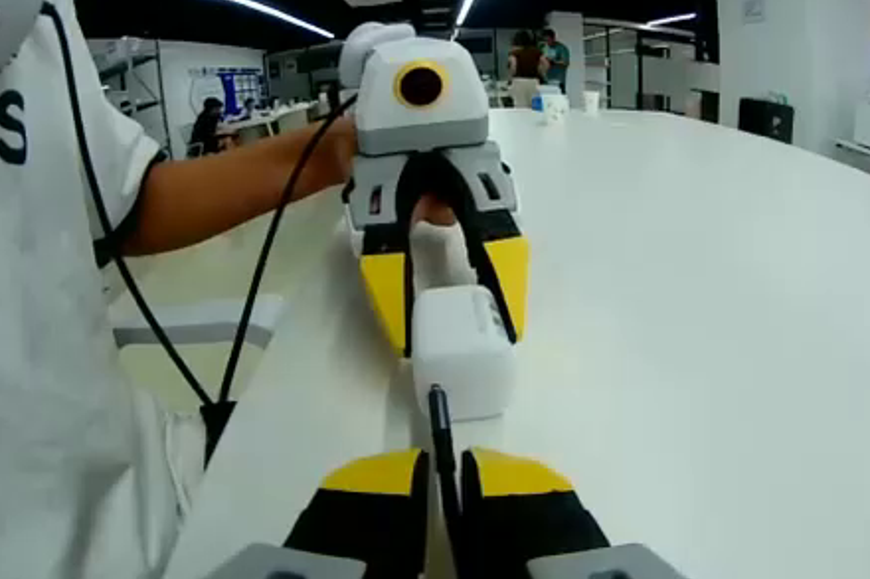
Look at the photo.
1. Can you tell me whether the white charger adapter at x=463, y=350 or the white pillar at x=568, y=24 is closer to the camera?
white charger adapter
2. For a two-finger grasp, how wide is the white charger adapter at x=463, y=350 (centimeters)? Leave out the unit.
4
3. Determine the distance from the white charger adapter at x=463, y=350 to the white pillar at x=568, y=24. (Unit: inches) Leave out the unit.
281
